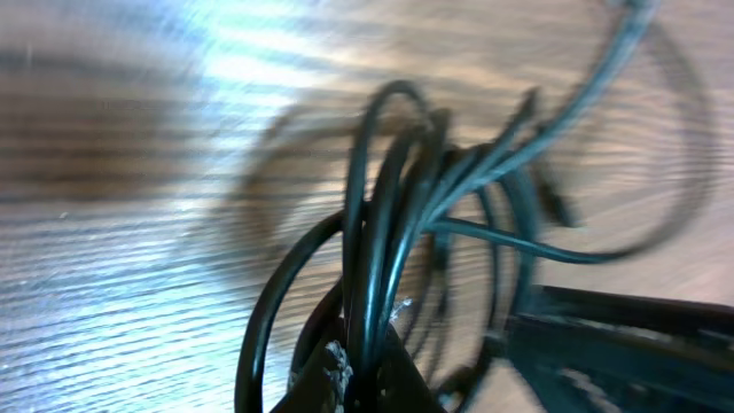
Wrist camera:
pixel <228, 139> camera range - 114 mm
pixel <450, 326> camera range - 192 mm
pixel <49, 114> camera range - 91 mm
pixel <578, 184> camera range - 212 mm
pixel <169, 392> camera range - 126 mm
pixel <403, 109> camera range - 141 mm
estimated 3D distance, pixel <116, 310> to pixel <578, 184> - 225 mm
